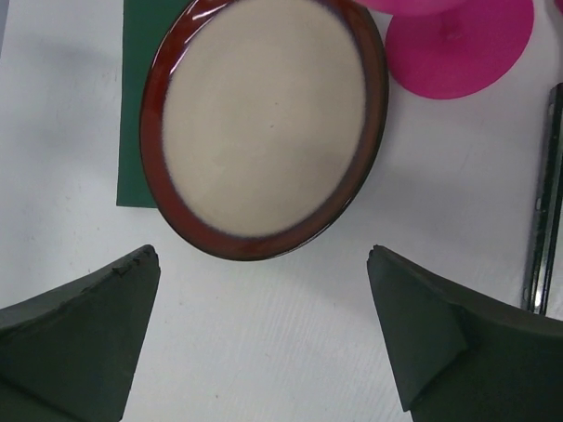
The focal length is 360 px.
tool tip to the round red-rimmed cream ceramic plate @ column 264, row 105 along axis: 5in
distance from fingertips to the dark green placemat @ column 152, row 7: 11in
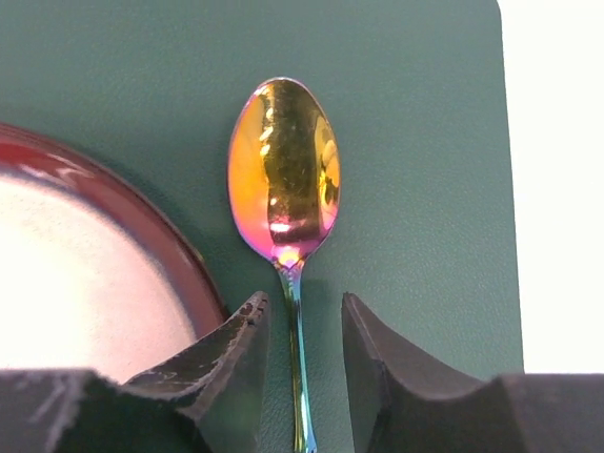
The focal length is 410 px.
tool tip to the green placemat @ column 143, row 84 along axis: 3in
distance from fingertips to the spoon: 2in
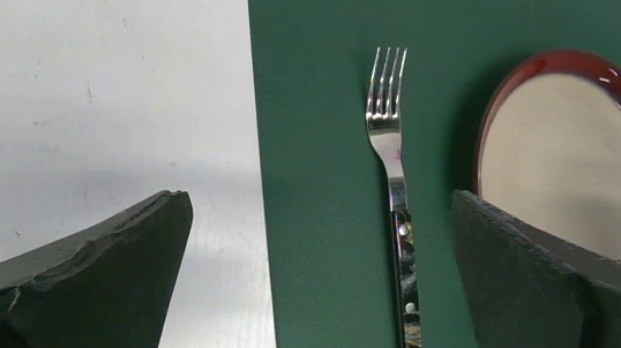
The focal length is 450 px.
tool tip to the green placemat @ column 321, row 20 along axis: 6in
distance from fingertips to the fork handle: 6in
